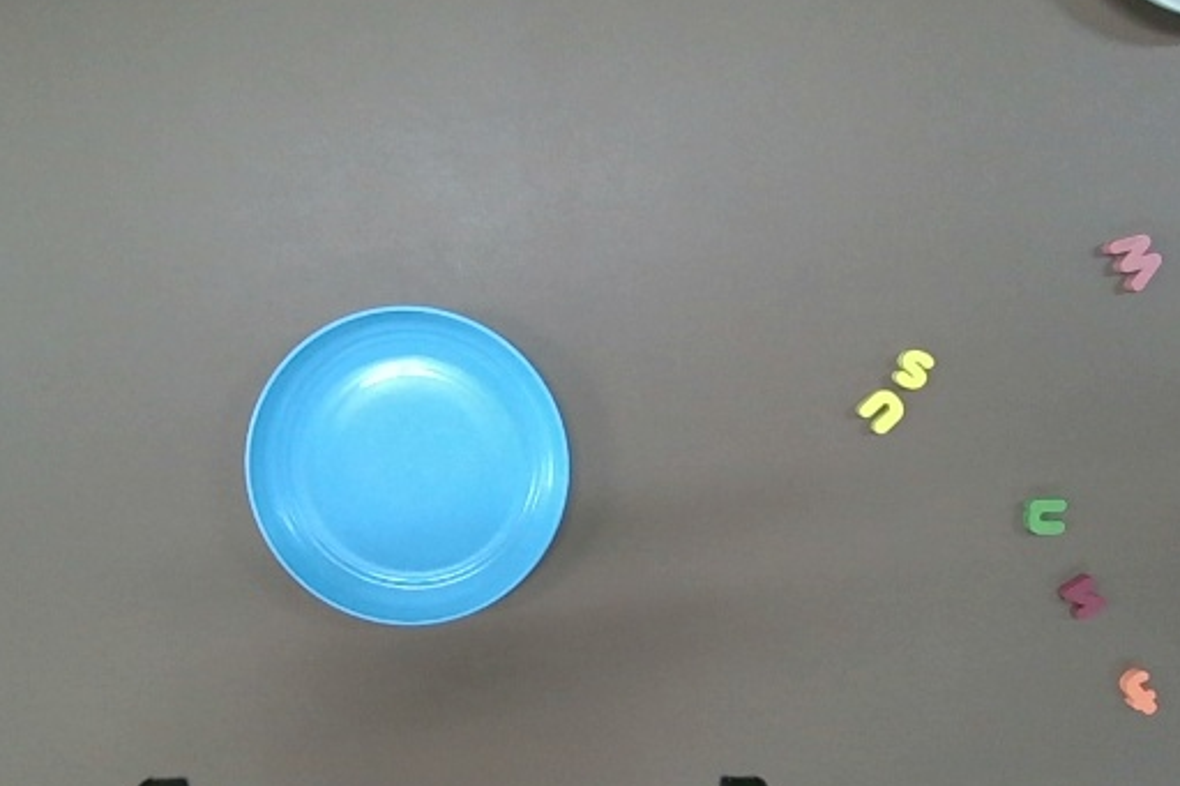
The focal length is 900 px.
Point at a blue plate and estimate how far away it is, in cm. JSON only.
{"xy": [406, 448], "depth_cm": 56.1}
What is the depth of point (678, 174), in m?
0.55
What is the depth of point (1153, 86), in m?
0.54
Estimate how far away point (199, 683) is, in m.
0.59
